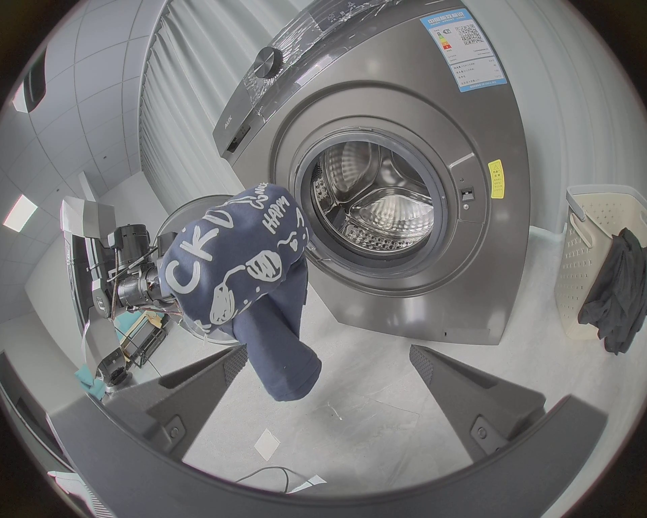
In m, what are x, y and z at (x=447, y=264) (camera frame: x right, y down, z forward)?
(0.238, 0.010, 0.295)

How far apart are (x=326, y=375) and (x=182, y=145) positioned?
219.9 cm

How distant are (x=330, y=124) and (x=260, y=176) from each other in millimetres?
225

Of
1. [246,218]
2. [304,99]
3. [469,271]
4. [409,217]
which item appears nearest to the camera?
[246,218]

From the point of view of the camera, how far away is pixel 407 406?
363 mm

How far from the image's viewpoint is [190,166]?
4.612 ft

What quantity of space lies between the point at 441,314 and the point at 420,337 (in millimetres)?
158

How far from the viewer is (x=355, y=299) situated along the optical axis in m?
0.535

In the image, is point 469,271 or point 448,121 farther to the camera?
point 469,271

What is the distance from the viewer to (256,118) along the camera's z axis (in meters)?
0.280

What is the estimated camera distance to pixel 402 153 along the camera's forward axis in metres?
0.219

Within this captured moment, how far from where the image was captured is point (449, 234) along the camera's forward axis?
25.9 centimetres

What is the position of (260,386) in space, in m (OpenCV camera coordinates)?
(-0.278, 0.560, 0.634)

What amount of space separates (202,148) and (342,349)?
1.771m

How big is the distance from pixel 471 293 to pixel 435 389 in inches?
13.17

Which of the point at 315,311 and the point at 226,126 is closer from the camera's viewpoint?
the point at 226,126

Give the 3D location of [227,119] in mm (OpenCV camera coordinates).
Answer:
(-230, -331, 314)

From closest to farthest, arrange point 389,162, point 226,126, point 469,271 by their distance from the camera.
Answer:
point 469,271, point 226,126, point 389,162

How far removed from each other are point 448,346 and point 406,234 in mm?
396

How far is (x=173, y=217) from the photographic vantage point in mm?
340

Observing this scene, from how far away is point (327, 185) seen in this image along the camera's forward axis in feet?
2.177

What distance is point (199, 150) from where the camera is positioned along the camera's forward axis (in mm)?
1171

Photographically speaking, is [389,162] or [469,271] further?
[389,162]
